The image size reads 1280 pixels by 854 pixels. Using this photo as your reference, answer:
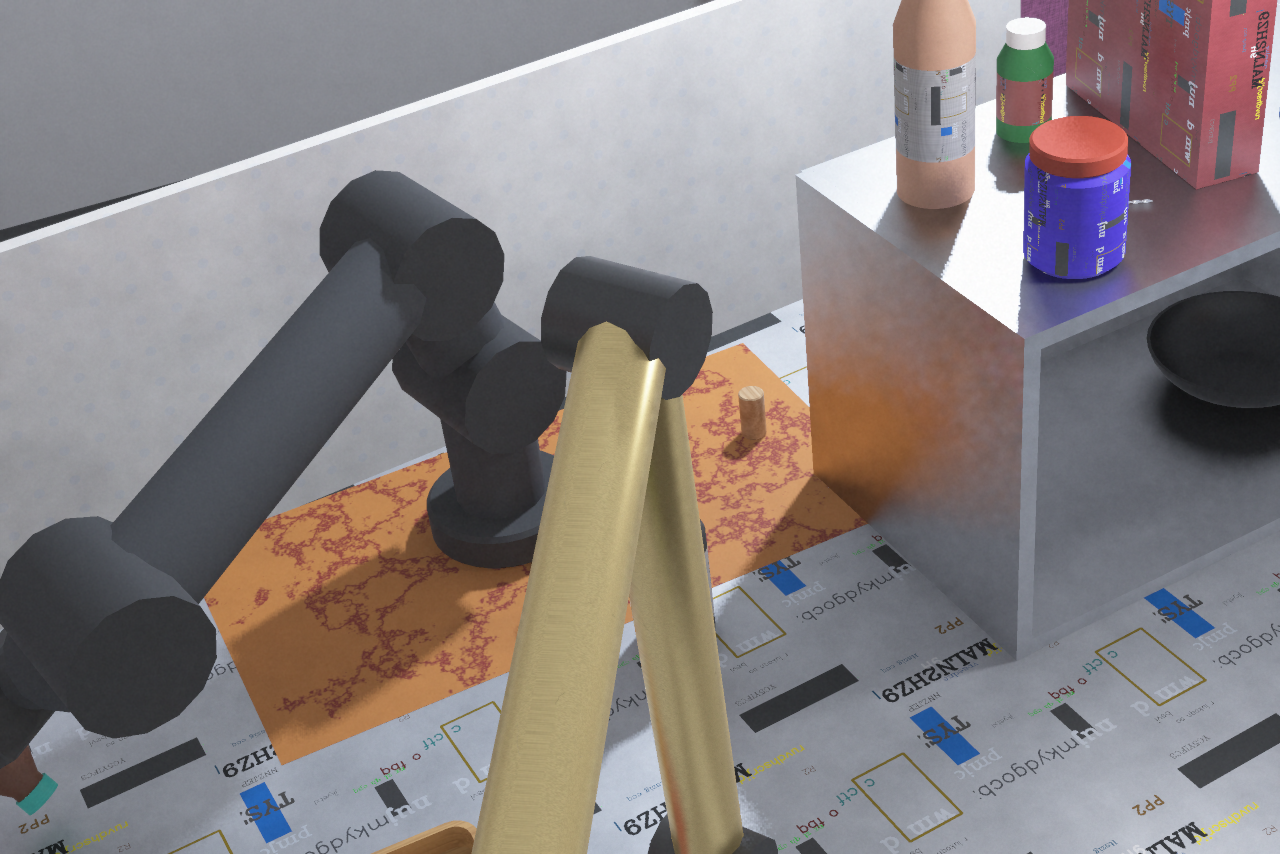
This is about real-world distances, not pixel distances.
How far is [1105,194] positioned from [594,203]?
36.14 inches

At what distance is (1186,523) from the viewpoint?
152.0 cm

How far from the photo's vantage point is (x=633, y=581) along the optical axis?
1.01 m

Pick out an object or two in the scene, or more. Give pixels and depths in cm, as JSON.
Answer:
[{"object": "cylinder", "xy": [752, 412], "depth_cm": 167.5}, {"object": "bowl", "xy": [1221, 347], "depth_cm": 170.3}]

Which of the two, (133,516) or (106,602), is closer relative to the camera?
(106,602)

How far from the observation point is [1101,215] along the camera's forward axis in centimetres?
127.2

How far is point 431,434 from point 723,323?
0.40 meters

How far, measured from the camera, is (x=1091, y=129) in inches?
50.42

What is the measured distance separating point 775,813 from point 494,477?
392mm

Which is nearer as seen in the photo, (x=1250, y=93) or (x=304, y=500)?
(x=1250, y=93)

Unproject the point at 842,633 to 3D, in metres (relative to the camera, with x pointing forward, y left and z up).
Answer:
(1.479, -0.162, -0.165)

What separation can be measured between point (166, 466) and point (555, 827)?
611 mm

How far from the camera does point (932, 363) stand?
138.1cm

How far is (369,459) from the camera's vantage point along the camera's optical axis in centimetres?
211.4

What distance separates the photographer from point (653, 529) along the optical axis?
981 mm

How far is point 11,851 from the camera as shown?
4.539 ft

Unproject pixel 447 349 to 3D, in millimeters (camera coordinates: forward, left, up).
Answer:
(1467, 153, 62)

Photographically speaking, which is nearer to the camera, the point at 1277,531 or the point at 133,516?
the point at 133,516
